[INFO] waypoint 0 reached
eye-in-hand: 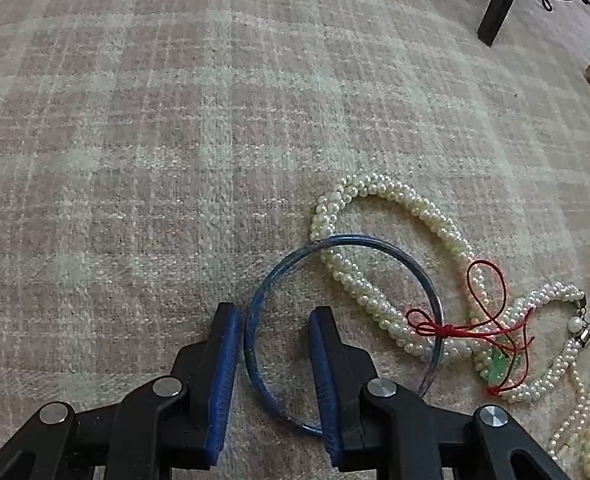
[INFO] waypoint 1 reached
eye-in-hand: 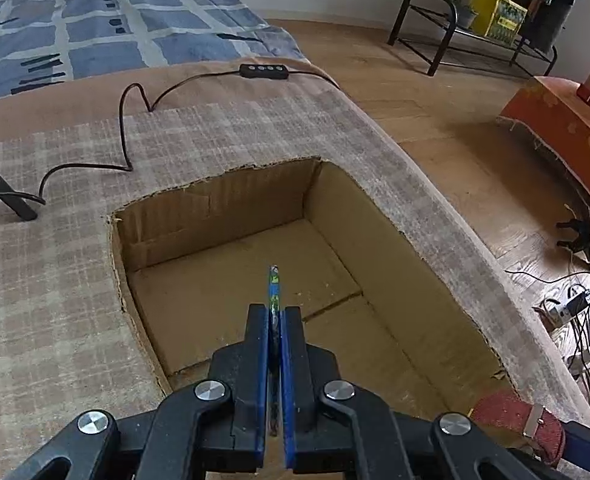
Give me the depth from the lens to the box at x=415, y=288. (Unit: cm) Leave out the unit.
24.4
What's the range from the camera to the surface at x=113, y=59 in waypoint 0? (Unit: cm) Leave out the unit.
13.3
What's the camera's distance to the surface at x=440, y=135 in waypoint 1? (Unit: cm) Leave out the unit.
119.8
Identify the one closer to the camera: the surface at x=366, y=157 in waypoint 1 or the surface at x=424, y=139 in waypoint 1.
surface at x=366, y=157 in waypoint 1
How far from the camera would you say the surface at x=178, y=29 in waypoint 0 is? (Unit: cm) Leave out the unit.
14.7
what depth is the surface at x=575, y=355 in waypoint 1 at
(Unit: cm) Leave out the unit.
67.6
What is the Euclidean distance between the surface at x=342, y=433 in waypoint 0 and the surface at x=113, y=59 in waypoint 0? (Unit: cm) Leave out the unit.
15.9
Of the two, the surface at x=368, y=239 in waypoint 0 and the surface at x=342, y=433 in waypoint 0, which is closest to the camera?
surface at x=342, y=433 in waypoint 0
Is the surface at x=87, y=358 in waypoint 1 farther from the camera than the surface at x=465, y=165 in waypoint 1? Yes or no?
No.
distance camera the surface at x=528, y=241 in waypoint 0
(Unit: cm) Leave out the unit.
16.1
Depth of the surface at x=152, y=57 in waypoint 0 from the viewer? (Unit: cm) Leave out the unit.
13.8
